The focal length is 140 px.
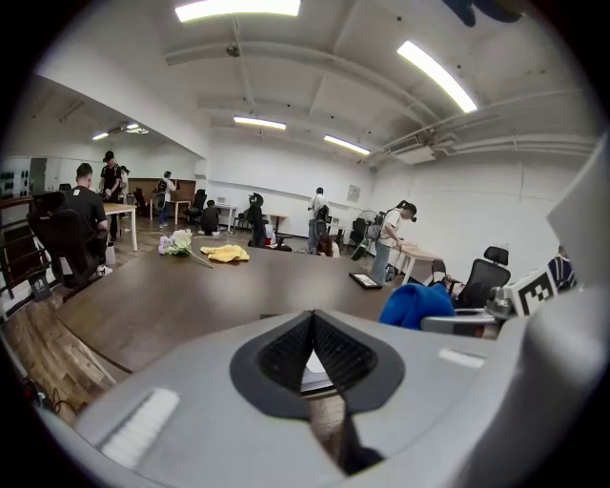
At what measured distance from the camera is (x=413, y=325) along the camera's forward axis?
0.162 m

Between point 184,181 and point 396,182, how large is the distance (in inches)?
261.96

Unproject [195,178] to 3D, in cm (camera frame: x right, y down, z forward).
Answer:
(-359.6, -205.6, 371.0)

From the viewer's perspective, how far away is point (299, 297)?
1.542 feet

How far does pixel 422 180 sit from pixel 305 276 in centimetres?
396.8

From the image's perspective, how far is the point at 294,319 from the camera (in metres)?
0.095

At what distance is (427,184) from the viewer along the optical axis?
2.686 m

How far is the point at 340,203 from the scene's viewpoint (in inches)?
183.07

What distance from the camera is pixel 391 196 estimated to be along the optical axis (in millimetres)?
3847

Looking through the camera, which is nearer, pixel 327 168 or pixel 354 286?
pixel 354 286

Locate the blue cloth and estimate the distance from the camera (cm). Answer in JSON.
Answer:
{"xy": [416, 306], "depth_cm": 16.8}

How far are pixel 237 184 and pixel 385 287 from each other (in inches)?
184.03

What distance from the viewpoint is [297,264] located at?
2.482 ft

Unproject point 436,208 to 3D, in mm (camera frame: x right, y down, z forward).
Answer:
(2813, -745, 2462)

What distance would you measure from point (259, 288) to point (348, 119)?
400.7 cm

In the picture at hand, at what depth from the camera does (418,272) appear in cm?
263.8

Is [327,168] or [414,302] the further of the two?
[327,168]

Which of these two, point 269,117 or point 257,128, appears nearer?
point 269,117
